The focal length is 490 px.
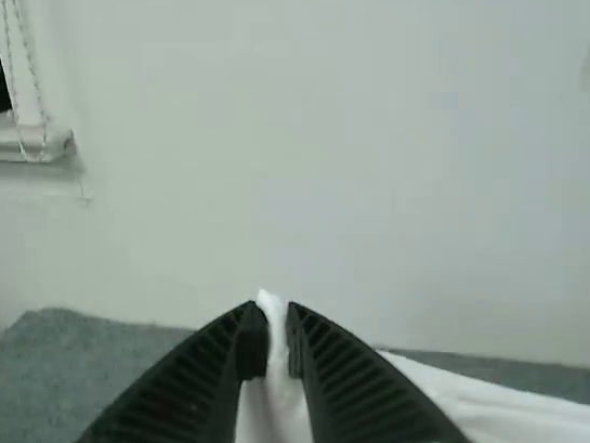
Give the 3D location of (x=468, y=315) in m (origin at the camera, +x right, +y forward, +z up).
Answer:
(0.208, 0.585, -0.113)

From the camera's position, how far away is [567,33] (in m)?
0.440

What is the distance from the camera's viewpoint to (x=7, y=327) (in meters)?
0.699

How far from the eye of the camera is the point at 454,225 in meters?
0.536

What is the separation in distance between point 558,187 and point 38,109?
54.8 cm

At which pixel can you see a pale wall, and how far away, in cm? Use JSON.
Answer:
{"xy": [335, 133], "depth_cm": 50.6}

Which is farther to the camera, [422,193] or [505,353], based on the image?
[505,353]

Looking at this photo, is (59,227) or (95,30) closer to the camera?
(95,30)

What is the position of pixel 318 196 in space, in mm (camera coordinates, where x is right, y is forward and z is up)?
(26, 542, 28)

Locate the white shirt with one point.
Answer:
(475, 427)

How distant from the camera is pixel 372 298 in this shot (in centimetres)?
59.3

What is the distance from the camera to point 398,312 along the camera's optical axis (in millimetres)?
597

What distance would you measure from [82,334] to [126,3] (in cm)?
41.6

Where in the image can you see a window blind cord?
(15, 68)

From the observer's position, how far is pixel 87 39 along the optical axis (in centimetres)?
49.5

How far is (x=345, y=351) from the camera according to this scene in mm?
109

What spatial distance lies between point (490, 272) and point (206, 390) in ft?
1.702

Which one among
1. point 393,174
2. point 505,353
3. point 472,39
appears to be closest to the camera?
point 472,39

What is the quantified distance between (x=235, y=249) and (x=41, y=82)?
27.3 centimetres

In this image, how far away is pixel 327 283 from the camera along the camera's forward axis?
0.593m
